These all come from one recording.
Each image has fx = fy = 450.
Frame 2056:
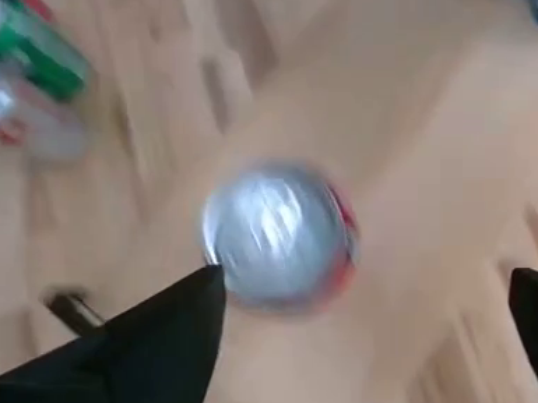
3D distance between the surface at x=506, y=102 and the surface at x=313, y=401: 0.23 meters.
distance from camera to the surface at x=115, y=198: 0.49 meters.
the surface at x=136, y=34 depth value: 0.52 meters.
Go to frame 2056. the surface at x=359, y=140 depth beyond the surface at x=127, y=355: 0.24 meters.
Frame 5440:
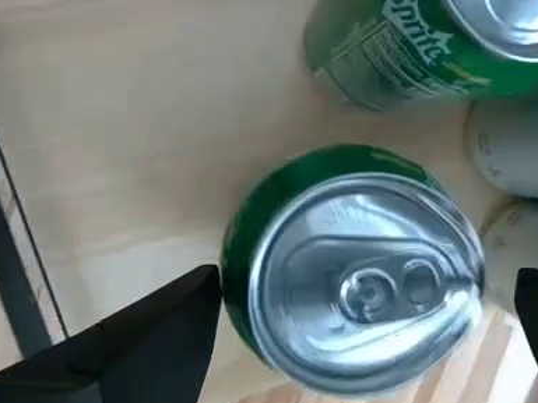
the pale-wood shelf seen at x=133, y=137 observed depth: 0.21 meters.
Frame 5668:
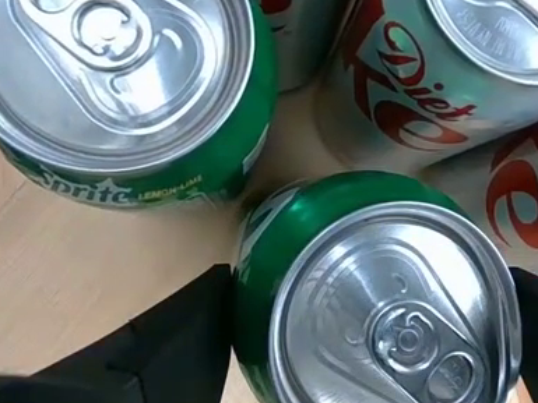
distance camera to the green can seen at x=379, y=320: 0.08 meters.
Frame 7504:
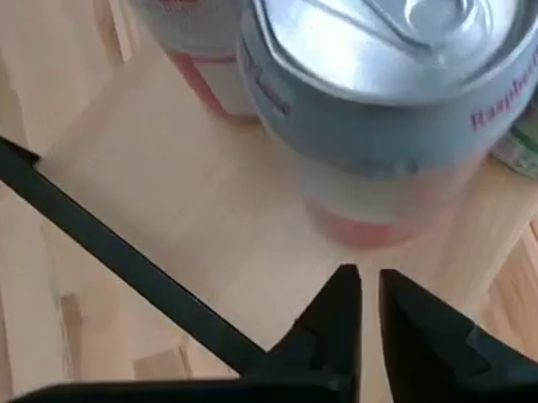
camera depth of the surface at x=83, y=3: 0.44 meters.
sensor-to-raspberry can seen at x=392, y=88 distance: 0.08 meters.
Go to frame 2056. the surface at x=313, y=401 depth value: 0.27 meters.
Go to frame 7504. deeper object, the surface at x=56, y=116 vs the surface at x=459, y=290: The surface at x=56, y=116.
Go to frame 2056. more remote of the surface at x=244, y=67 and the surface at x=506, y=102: The surface at x=244, y=67.
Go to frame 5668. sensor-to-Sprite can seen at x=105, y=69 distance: 0.09 meters.
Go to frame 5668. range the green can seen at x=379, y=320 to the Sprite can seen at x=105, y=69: 0.07 meters.
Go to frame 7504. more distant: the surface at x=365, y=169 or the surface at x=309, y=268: The surface at x=309, y=268.
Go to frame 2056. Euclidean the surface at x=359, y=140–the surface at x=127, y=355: 0.26 meters.
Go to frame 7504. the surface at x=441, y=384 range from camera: 0.06 meters.
